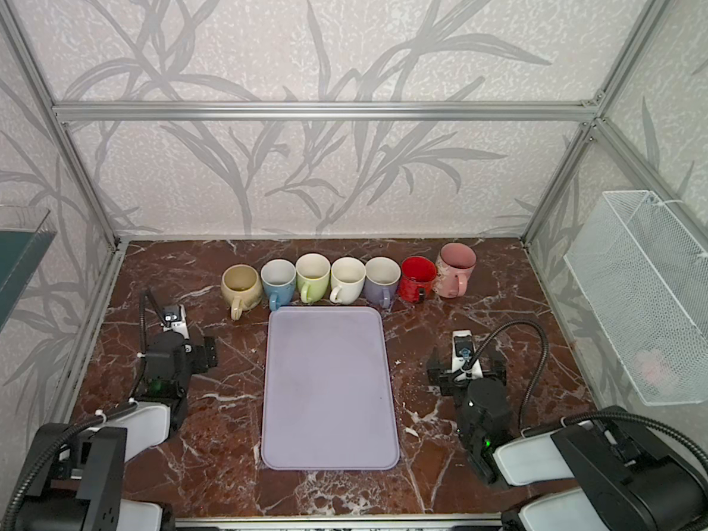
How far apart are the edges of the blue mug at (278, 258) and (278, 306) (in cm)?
12.1
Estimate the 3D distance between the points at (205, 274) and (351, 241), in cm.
41.8
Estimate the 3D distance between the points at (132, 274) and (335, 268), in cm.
54.1
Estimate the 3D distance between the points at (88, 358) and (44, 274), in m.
0.212
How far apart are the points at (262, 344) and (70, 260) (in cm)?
52.2
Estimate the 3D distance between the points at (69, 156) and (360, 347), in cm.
81.4
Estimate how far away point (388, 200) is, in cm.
119.8
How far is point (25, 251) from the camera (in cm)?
70.9
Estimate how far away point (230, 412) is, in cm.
91.8
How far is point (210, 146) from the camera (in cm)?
105.9
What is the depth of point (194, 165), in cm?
109.8
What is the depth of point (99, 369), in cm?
98.4
